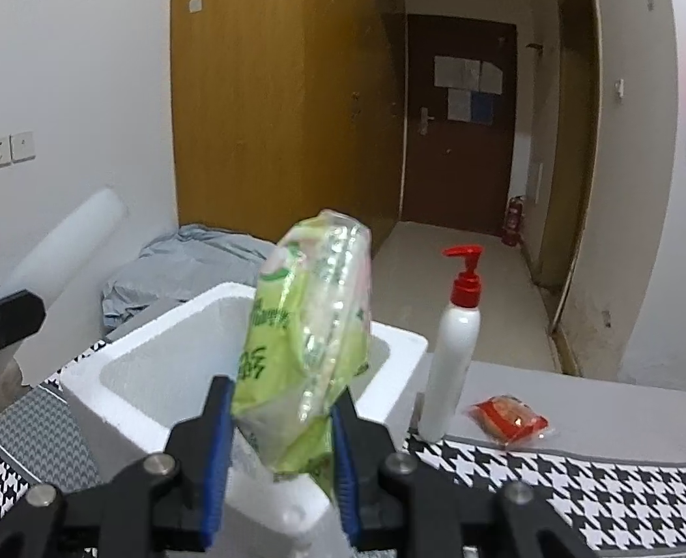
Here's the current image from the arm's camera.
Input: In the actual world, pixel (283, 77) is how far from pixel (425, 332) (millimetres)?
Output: 1423 millimetres.
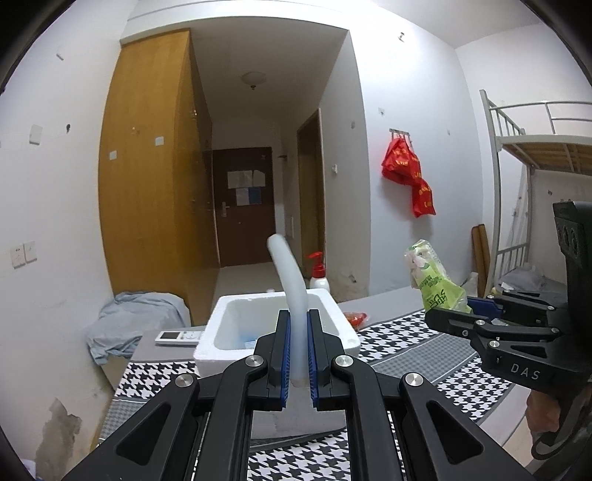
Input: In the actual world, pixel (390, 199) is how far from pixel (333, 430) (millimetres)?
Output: 1538 millimetres.
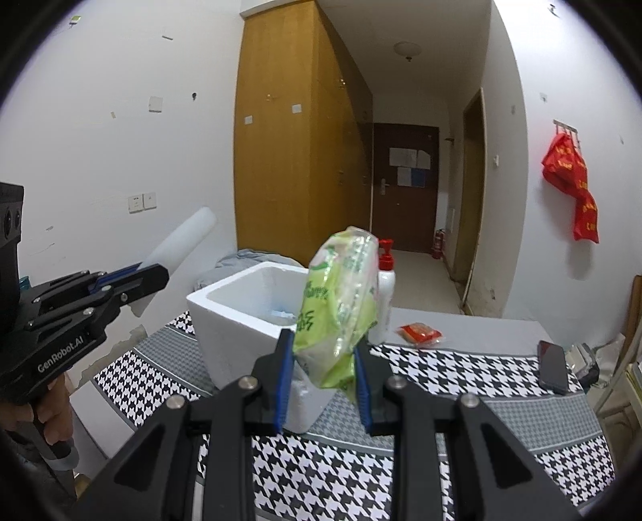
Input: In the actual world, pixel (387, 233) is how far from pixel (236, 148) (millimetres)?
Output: 2917 millimetres.
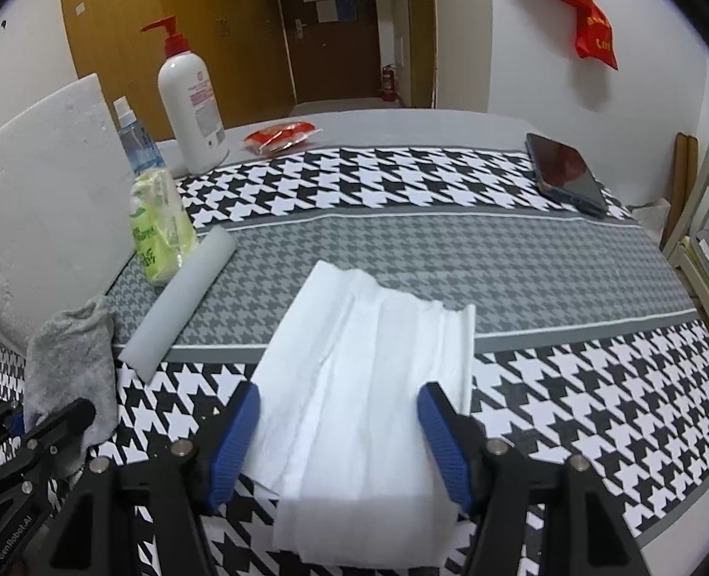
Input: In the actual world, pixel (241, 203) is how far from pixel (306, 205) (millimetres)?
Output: 61 millimetres.
